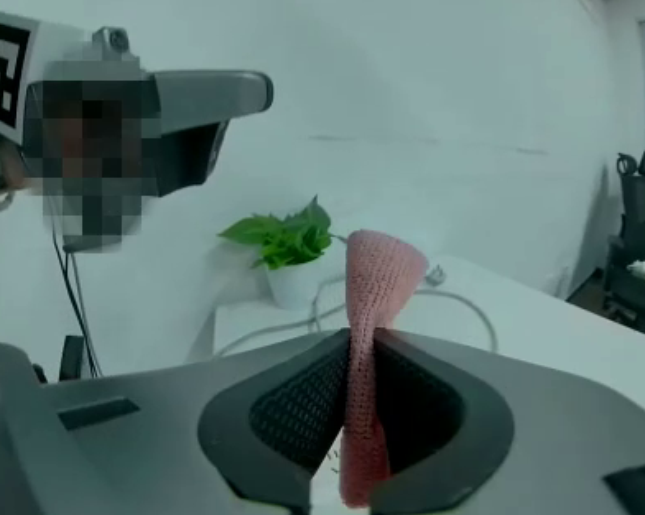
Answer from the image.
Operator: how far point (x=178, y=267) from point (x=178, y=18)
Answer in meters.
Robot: About 0.457m.
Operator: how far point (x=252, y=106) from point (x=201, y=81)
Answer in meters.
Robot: About 0.032m.
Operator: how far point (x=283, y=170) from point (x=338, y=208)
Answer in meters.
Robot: About 0.139m.
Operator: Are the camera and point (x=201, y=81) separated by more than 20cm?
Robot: Nope.
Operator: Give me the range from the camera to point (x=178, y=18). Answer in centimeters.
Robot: Roughly 30.4cm from the viewpoint.
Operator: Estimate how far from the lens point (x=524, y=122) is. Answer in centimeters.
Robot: It's 62.3cm away.
